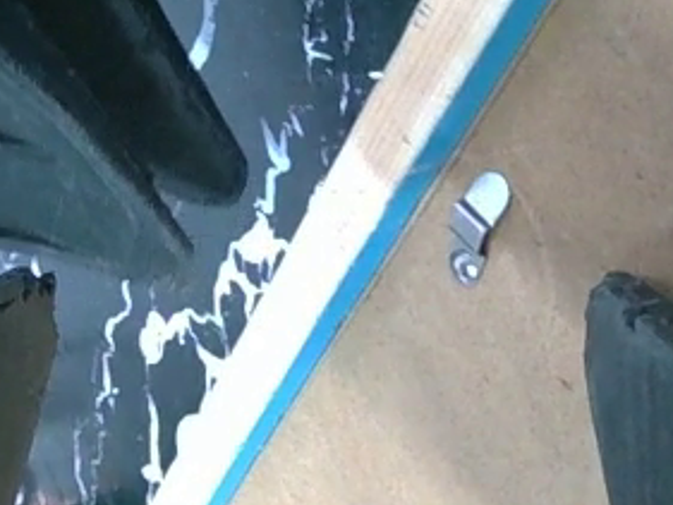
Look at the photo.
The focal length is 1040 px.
- Please tell me the depth of point <75, 309> as seen from the camera. Roughly is fine.
- 35 cm
- Please tell me the depth of point <432, 314> as seen from the camera. Roughly is fine.
- 19 cm
- Please tell me the depth of point <616, 336> as seen from the camera. Roughly is fine.
- 13 cm
